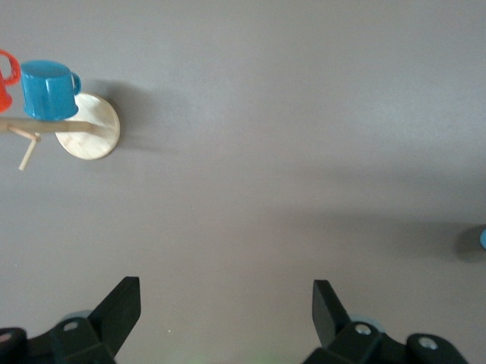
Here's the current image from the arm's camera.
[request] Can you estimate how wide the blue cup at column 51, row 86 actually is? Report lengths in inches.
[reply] Something like 3.5 in.
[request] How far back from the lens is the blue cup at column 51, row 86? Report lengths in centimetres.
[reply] It's 42.7 cm away.
